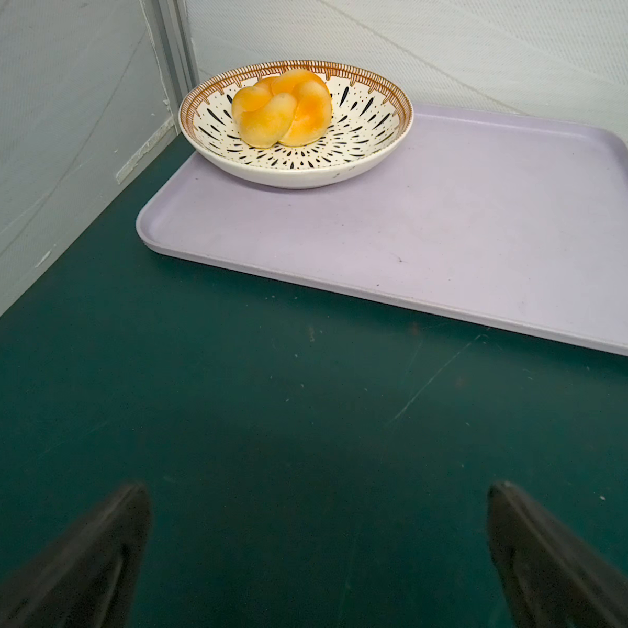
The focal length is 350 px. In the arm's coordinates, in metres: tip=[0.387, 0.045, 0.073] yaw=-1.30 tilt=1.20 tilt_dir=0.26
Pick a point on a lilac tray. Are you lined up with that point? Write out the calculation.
Lilac tray: at (511, 227)
Going straight down, the gripper lands at: (314, 548)
Error right in the picture ≈ 0.148 m
Error up in the picture ≈ 0.189 m
Picture right, in the arm's axes = (cos(yaw), sin(yaw)) = (cos(-1.30), sin(-1.30)) = (0.267, -0.964)
Picture up, in the arm's axes = (-sin(yaw), cos(yaw)) = (0.964, 0.267)
Move = error right × picture right + error up × picture up = 0.148 × (0.267, -0.964) + 0.189 × (0.964, 0.267) = (0.222, -0.092) m
Goal = tip + move = (0.387, 0.045) + (0.222, -0.092) = (0.609, -0.047) m
Length of the move = √(0.222² + (-0.092)²) = 0.240 m
Lined up (within 0.02 m)? 0.240 ≥ 0.02, so no
